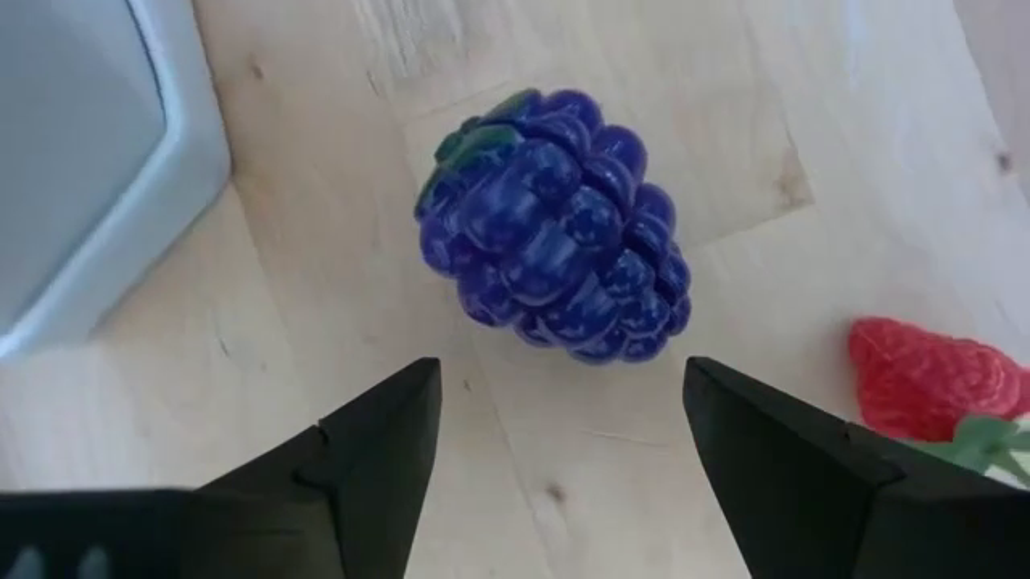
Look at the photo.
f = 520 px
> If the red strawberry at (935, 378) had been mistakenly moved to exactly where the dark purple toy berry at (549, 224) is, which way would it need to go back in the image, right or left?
right
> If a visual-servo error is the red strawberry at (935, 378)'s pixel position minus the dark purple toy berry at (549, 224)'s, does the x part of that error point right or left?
right
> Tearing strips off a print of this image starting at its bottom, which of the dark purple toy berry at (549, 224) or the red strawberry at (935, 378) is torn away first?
the red strawberry
